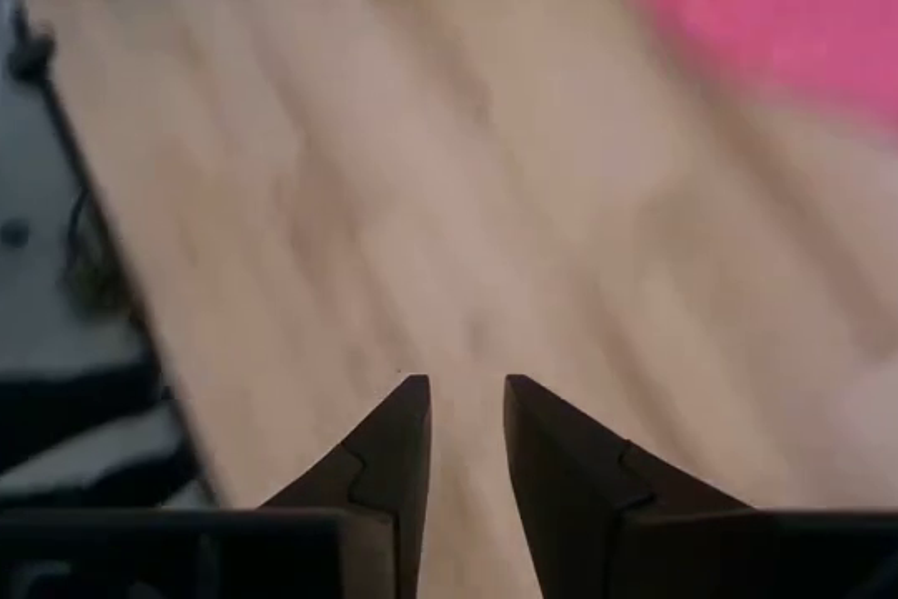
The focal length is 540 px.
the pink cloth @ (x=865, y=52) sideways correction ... right 9.9 inches
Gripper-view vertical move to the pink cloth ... up
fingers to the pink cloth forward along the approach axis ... 10.1 inches
